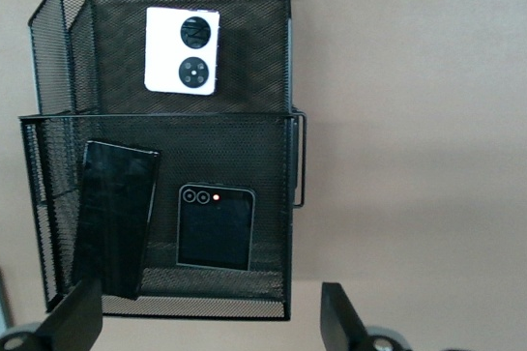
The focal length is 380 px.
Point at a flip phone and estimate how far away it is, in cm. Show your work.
Position in the image: (215, 225)
Endpoints: (211, 267), (218, 187)
Apparent size = sqrt((218 - 211)^2 + (267 - 187)^2) = 80 px
True size ≈ 8.0 cm
Distance from the camera = focal length * true size / apparent size = 380 * 8.0 / 80 = 38.0 cm
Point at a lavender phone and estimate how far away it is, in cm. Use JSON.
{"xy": [182, 50], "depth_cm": 38.0}
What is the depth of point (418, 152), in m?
0.47
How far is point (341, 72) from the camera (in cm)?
45.9
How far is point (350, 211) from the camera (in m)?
0.49
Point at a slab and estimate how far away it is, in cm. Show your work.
Position in the image: (116, 218)
Endpoints: (78, 213), (148, 225)
Apparent size = sqrt((148 - 78)^2 + (225 - 213)^2) = 71 px
True size ≈ 7.3 cm
Distance from the camera = focal length * true size / apparent size = 380 * 7.3 / 71 = 39.1 cm
